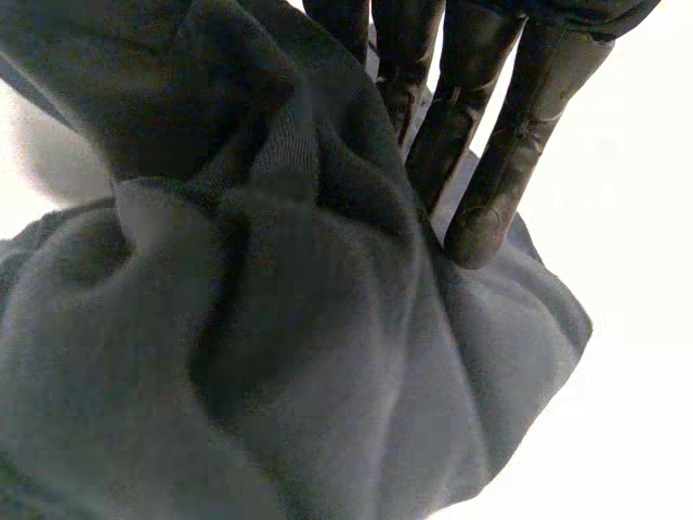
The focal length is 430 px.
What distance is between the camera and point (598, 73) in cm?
51.6

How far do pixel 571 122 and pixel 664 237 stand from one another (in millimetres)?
175

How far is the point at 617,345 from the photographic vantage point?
0.52 meters

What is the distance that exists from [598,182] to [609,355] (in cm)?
21.0

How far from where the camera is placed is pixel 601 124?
1.695 feet

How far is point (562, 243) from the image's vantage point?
0.55 meters

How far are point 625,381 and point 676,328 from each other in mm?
142

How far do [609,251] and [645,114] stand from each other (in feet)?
0.54

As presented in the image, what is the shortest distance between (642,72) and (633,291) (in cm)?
25.8

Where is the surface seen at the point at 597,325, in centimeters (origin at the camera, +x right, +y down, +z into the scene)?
(31.8, 8.6, 52.8)

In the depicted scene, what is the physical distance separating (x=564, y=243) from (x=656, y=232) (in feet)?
0.32

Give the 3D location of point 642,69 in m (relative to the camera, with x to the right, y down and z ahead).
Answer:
(0.350, -0.218, 0.492)

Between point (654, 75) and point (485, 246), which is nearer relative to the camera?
point (485, 246)

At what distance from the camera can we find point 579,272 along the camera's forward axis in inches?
21.12

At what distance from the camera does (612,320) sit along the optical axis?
0.52 m

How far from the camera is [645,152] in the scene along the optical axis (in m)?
0.49

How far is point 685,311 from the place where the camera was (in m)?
0.48

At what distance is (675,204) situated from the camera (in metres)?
0.48

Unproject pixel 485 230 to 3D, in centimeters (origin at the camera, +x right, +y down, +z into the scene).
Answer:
(3.7, -0.7, 11.1)
